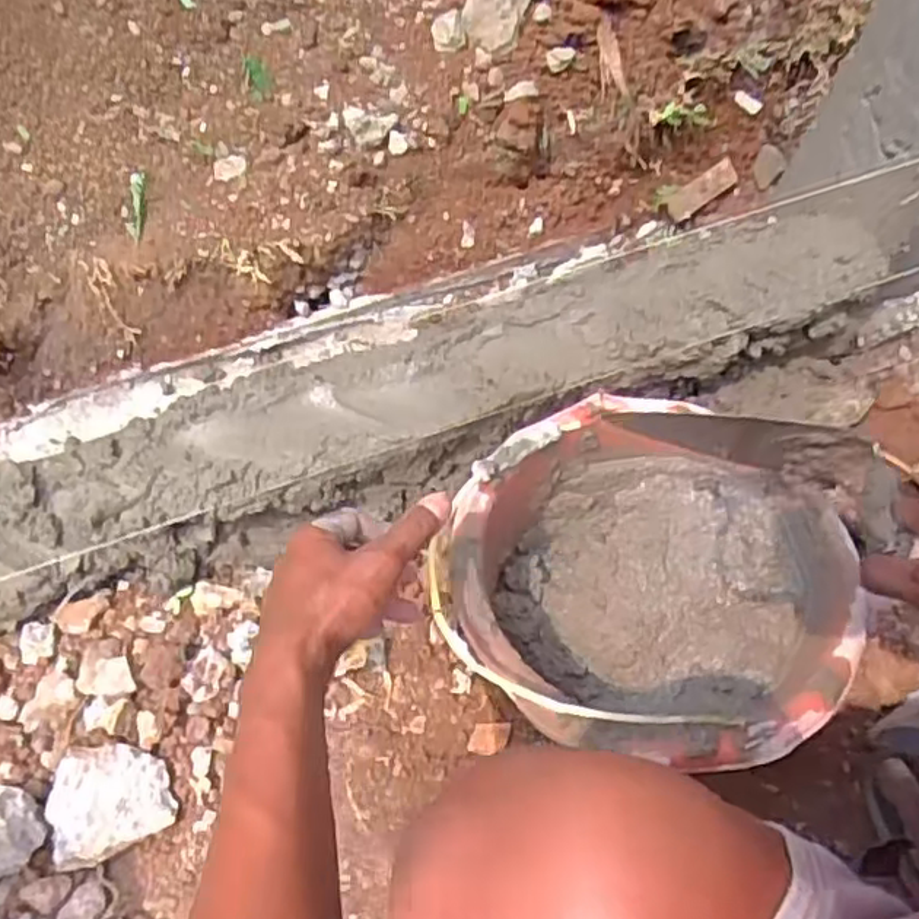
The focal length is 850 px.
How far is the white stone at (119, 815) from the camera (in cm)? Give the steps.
Opposite edges: (44, 808), (178, 807)
True size ≈ 10.6 cm
Size in the image = √((178 − 44)² + (808 − 807)²) = 134 px
Depth = focal length × true size ÷ size in the image = 850 × 10.6 ÷ 134 = 67.2 cm
